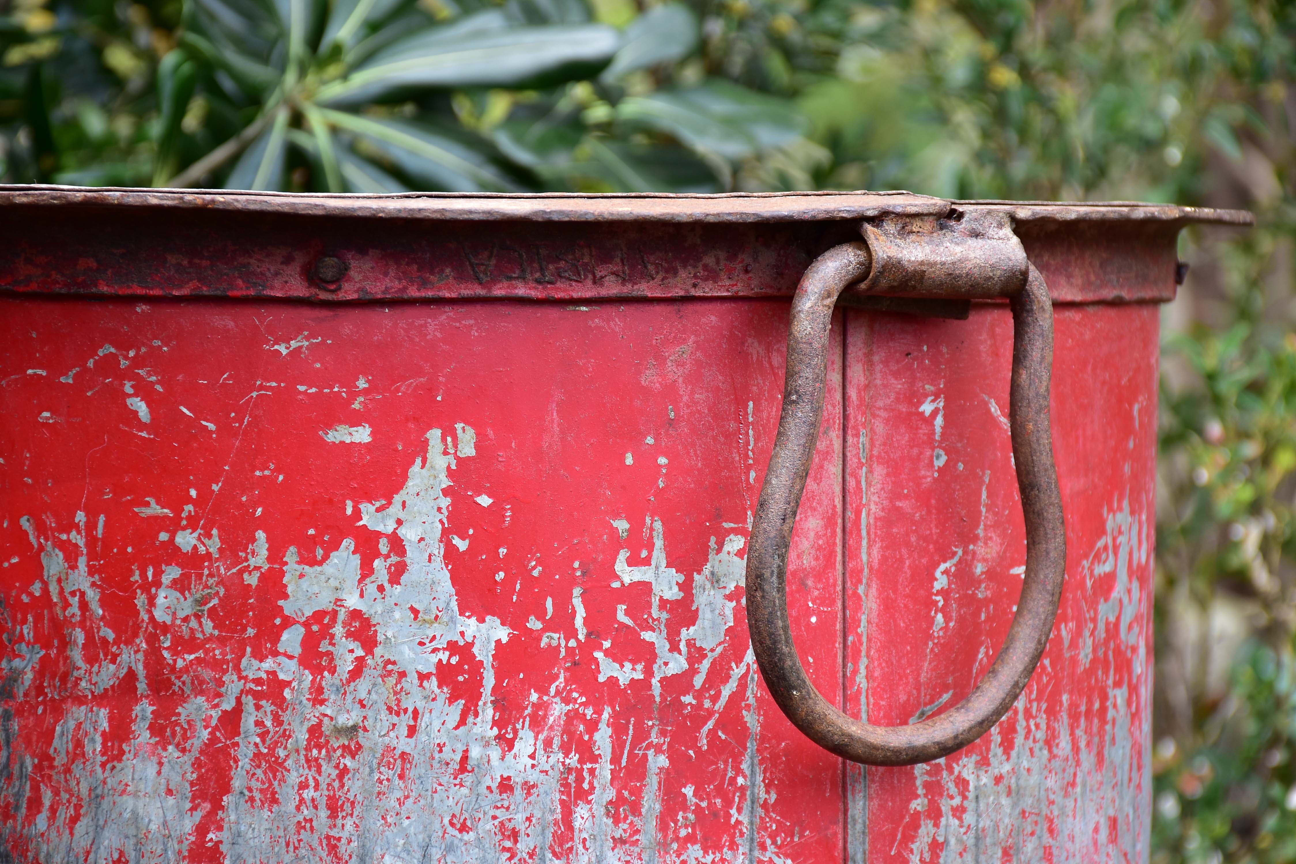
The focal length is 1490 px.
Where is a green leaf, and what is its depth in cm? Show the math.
Pixel: (480, 61)
Edges: (316, 95), (620, 43)
Size in the image = √((620 - 316)² + (95 - 43)²) = 308 px
Physical size ≈ 13.2 cm
Depth = focal length · physical size / size in the image = 1490 · 13.2 / 308 = 63.9 cm
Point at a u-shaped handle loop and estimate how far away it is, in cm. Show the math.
Pixel: (789, 499)
Edges: (867, 246), (894, 763)
Size in the image = √((894 - 867)² + (763 - 246)²) = 518 px
Physical size ≈ 13.5 cm
Depth = focal length · physical size / size in the image = 1490 · 13.5 / 518 = 38.8 cm
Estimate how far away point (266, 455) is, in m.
0.394
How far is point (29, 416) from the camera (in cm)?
39.6
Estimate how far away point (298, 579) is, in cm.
39.5
